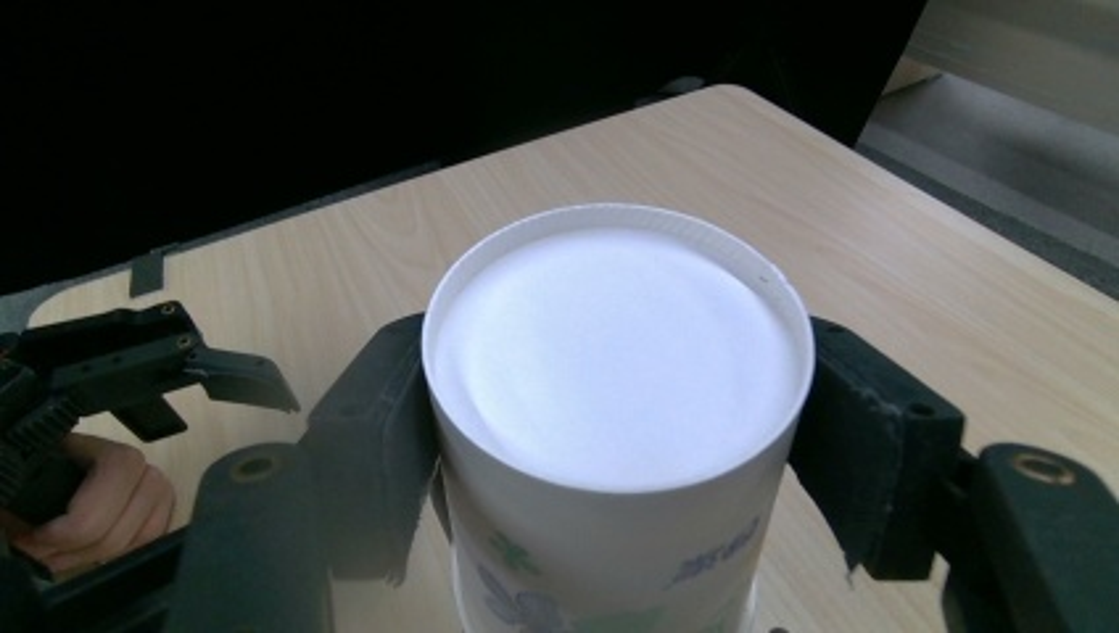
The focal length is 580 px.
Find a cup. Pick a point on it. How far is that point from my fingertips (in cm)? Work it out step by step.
Where the fingertips would meet: pixel (604, 348), depth ≈ 11.2 cm
Cup: pixel (618, 357), depth ≈ 8.1 cm
Ahead = object depth - fingertip depth = 8.1 - 11.2 = -3.1 cm
Right of the fingertips ≈ 0.0 cm
Down from the fingertips ≈ -0.1 cm
Total distance = sqrt(ahead^2 + right^2 + down^2) = sqrt((-3.1)^2 + 0.0^2 + (-0.1)^2) = 3.1 cm
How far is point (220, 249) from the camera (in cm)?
42.2
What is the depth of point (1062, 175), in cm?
148.3
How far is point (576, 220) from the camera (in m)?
0.100
